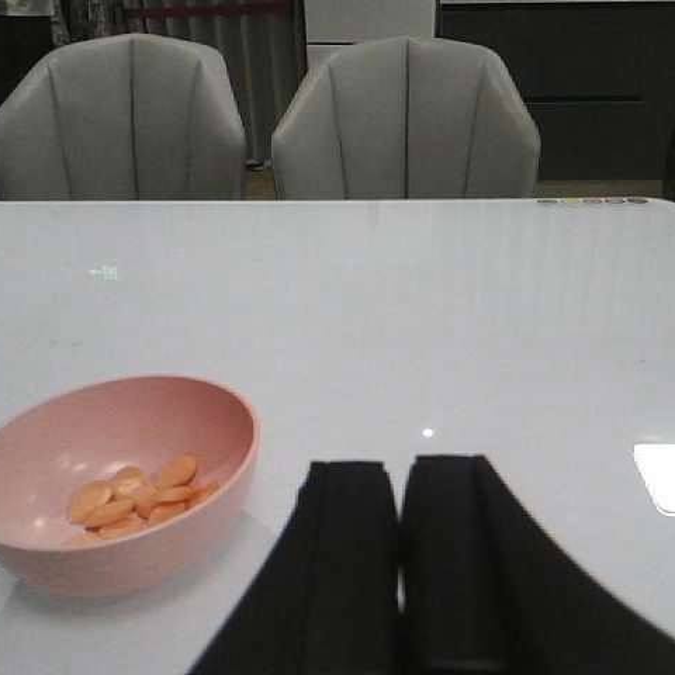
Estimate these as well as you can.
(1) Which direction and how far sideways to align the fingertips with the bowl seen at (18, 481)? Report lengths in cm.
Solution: left: 17.5 cm
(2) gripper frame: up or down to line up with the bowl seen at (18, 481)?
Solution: down
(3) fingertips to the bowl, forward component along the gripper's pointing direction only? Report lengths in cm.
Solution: roughly 18.2 cm
